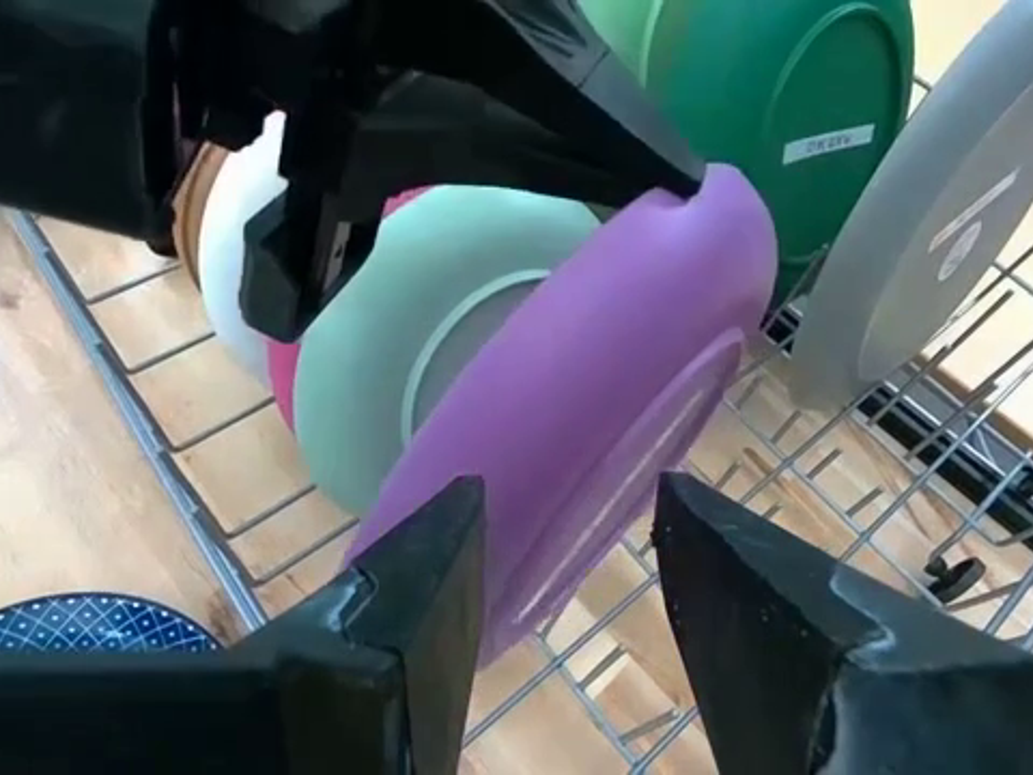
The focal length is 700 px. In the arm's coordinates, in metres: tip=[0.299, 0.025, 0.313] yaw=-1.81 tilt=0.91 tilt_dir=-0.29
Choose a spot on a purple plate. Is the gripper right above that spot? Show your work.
Purple plate: pixel (569, 440)
Where the gripper would land: (496, 718)
Error right in the picture ~ 0.000 m
Error up in the picture ~ 0.020 m
Picture right, in the arm's axes = (cos(yaw), sin(yaw)) = (cos(-1.81), sin(-1.81)) = (-0.237, -0.972)
Picture up, in the arm's axes = (-sin(yaw), cos(yaw)) = (0.972, -0.237)
Move = error right * picture right + error up * picture up = 0.000 * (-0.237, -0.972) + 0.020 * (0.972, -0.237) = (0.019, -0.005) m
Goal = tip + move = (0.299, 0.025) + (0.019, -0.005) = (0.318, 0.020) m
Distance to move = sqrt(0.019**2 + (-0.005)**2) = 0.01965 m
Lined up (within 0.02 m)? 0.01965 < 0.02, so yes
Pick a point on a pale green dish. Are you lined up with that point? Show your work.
Pale green dish: pixel (409, 323)
Where the gripper would land: (496, 718)
Error right in the picture ~ -0.047 m
Error up in the picture ~ 0.133 m
Picture right, in the arm's axes = (cos(yaw), sin(yaw)) = (cos(-1.81), sin(-1.81)) = (-0.237, -0.972)
Picture up, in the arm's axes = (-sin(yaw), cos(yaw)) = (0.972, -0.237)
Move = error right * picture right + error up * picture up = -0.047 * (-0.237, -0.972) + 0.133 * (0.972, -0.237) = (0.140, 0.014) m
Goal = tip + move = (0.299, 0.025) + (0.140, 0.014) = (0.439, 0.039) m
Distance to move = sqrt(0.140**2 + 0.014**2) = 0.141 m
Lined up (within 0.02 m)? 0.141 >= 0.02, so no
